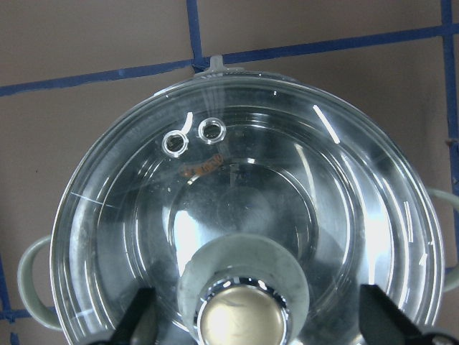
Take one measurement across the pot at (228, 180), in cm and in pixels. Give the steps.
Actual span ≈ 22.5 cm
Edge pixels: (61, 201), (429, 200)
Span in the image = √((429 - 61)² + (201 - 200)²) = 368 px
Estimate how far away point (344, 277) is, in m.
0.276
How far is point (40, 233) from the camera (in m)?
0.352
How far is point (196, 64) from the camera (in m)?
0.330
